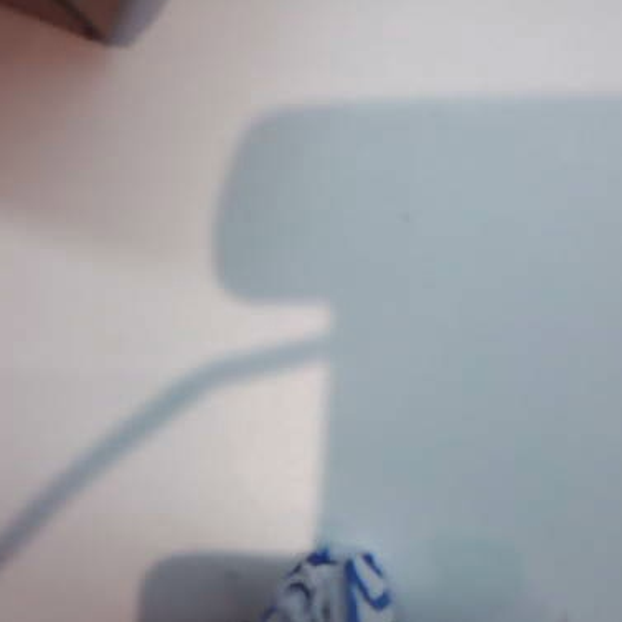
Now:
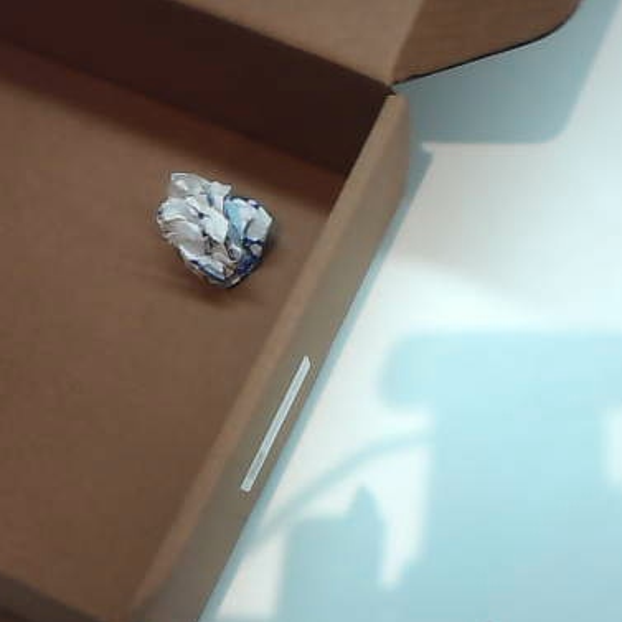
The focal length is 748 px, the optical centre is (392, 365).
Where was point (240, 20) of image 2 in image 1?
out of view
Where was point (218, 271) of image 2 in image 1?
out of view
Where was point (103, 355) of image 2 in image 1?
out of view
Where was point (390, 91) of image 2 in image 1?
out of view
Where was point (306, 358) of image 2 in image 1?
out of view
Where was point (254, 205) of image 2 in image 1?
out of view
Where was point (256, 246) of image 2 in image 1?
out of view
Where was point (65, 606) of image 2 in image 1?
out of view
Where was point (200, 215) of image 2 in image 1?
out of view
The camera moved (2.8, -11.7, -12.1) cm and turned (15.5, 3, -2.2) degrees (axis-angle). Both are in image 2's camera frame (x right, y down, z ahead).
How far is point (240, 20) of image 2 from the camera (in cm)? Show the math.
In image 1: out of view, so can't triangulate
Depth ~ 22.0 cm
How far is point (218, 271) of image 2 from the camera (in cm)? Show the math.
In image 1: out of view, so can't triangulate
Depth ~ 25.0 cm
